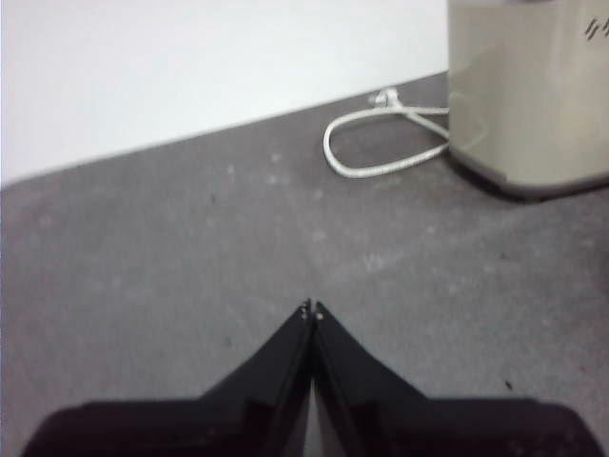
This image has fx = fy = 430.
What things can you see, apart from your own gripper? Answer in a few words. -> A beige rounded appliance-like object, a white cord
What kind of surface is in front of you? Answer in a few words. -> A dark grey, speckled countertop
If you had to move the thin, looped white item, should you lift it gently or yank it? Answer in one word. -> Gently
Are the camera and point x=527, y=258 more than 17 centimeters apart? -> yes
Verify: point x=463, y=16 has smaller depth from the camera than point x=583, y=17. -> no
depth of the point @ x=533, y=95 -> 33.7 centimeters
